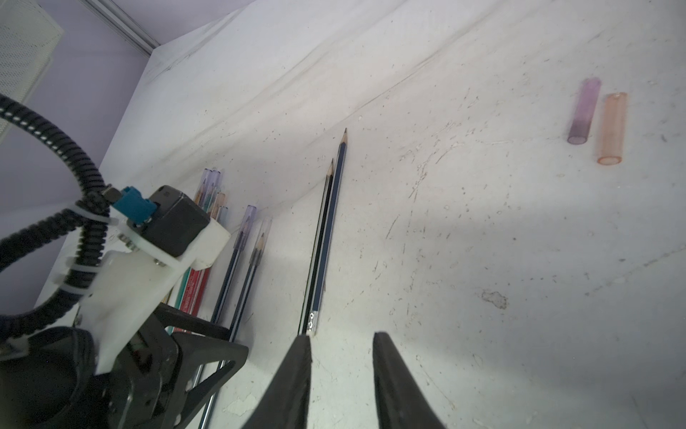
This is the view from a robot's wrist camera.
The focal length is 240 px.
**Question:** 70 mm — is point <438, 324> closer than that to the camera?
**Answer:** no

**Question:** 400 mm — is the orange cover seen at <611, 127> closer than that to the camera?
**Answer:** yes

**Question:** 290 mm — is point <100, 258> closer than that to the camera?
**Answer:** yes

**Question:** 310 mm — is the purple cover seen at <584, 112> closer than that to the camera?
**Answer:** yes

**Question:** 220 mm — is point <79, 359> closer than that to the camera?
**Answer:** yes

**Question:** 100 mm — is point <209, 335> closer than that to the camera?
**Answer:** no

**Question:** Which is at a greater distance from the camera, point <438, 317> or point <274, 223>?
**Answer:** point <274, 223>

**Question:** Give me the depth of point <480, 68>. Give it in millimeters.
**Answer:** 215 mm

